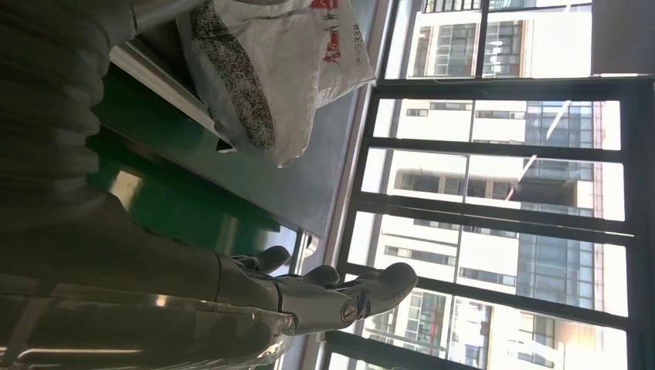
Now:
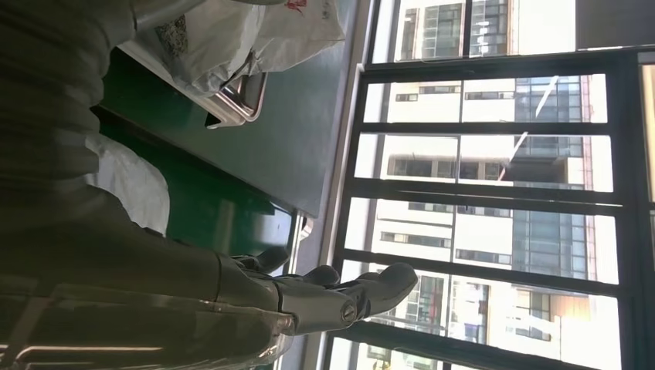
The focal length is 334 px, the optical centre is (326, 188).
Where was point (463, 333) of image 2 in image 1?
[463, 354]
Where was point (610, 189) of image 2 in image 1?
[621, 218]
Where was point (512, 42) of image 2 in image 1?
[525, 63]
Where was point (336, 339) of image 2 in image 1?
[333, 355]
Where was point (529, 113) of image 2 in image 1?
[540, 135]
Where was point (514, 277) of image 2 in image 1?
[518, 301]
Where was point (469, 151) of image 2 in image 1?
[477, 170]
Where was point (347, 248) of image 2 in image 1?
[350, 262]
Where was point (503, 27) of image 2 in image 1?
[516, 47]
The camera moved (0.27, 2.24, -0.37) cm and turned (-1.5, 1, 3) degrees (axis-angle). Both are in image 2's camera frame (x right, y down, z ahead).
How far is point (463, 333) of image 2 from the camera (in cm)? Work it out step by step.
Same point in image 1: (463, 354)
Lens distortion: small
With the camera's turn undone = (463, 354) rotated by (1.5, -1, -3) degrees = (463, 335)
Parallax in y = 335 - 333 = 2 px, too small to triangulate
Depth by eye ≈ 239.1 cm
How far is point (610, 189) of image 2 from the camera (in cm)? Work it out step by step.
Same point in image 1: (621, 218)
Lens distortion: small
With the camera's turn undone = (621, 218) rotated by (1.5, -1, -3) degrees = (611, 194)
Parallax in y = 194 - 189 = 5 px, too small to triangulate
Depth by eye ≈ 228.6 cm
